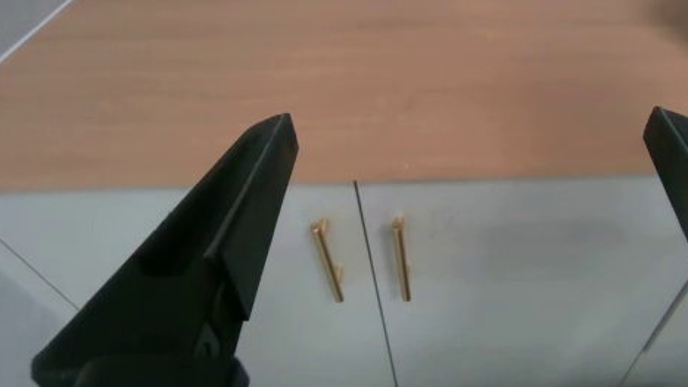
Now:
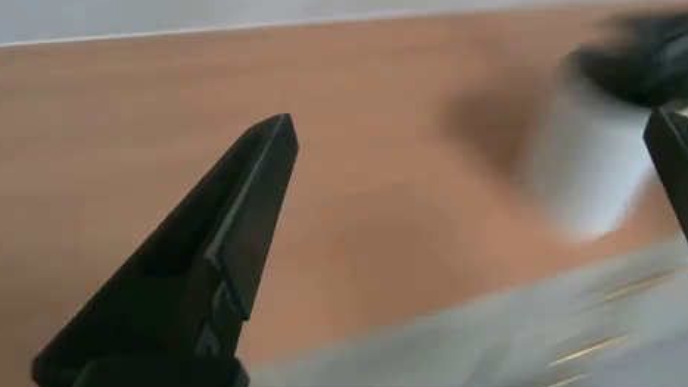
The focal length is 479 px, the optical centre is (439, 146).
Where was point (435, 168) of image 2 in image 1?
[634, 45]
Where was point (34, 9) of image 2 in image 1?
out of view
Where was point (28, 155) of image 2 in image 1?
[257, 3]
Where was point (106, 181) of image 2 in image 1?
[311, 23]
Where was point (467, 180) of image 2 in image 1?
[674, 58]
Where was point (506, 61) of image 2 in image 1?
out of view
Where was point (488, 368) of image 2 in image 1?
[664, 329]
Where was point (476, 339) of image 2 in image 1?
[661, 259]
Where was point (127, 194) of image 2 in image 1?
[326, 33]
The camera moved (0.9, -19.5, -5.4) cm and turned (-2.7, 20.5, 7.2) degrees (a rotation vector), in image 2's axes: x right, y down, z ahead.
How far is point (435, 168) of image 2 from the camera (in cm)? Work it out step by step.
In image 1: (634, 45)
Lens distortion: small
Without the rotation = (634, 45) rotated by (2.7, -20.5, -7.2) degrees = (440, 17)
Parallax in y = 17 − 168 = -151 px
Pixels from centre = 17 − 146 = -129 px
Depth = (focal length × move down − pixels from centre × move ahead) ÷ parallax = (479 × (-19.5) − (-129) × (-5.4)) ÷ (-151) = (-9340.5 − 696.6) ÷ (-151) = -10037.1 ÷ (-151) = 66.5 cm
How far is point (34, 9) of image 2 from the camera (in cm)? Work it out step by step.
In image 1: out of view, so can't triangulate
Depth ≈ 70.5 cm
